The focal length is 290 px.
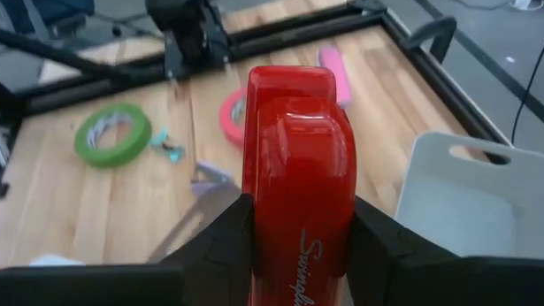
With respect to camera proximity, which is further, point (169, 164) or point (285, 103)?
point (169, 164)

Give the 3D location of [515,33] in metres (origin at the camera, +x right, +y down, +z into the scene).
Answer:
(1.450, -0.714, 1.725)

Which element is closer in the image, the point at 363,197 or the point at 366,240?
the point at 366,240

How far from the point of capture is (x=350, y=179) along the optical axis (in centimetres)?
8.1

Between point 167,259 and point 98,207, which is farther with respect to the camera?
point 98,207

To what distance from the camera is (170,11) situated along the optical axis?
44.4 cm

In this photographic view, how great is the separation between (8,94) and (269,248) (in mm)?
656

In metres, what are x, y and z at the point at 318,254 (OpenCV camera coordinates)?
(0.014, 0.029, 0.083)

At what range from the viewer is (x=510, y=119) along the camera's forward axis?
1391 millimetres

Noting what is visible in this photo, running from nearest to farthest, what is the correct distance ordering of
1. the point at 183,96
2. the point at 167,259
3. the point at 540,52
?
1. the point at 167,259
2. the point at 183,96
3. the point at 540,52

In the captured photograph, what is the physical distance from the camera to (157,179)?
0.424m

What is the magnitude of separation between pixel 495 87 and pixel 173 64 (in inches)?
66.57

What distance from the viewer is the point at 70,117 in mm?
530

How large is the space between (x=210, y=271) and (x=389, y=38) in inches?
23.10

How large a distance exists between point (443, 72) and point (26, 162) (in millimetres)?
703

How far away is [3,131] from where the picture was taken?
502 millimetres

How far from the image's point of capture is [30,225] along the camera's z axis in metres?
0.408

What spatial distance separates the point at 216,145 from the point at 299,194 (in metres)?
0.381

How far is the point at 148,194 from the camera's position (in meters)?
0.413

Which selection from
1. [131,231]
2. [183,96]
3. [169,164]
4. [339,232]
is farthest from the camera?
[183,96]

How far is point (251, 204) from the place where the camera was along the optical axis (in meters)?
0.091

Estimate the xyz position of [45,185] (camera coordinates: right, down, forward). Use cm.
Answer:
(-36.3, 5.2, 44.8)

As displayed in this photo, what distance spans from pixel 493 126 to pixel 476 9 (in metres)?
2.070
